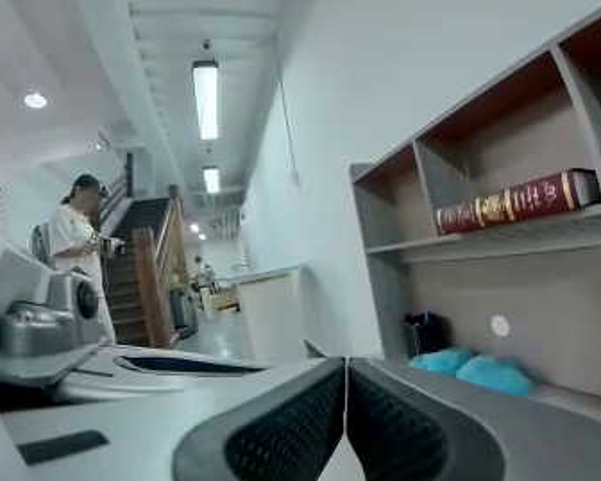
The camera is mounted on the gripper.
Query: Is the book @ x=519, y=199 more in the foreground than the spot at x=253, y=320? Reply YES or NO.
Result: YES
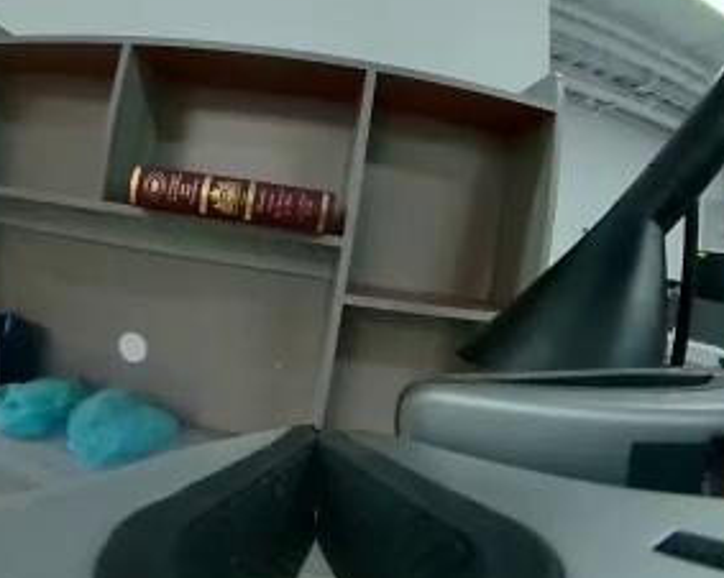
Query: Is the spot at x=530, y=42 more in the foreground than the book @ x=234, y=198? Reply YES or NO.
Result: NO
